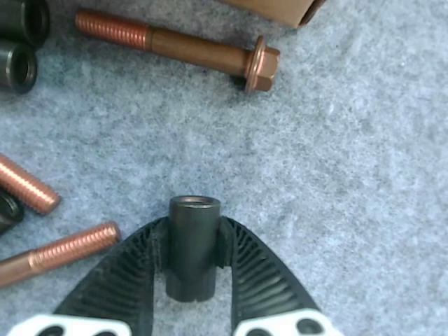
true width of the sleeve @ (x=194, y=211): 0.7 inches.
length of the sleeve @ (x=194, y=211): 1.6 inches.
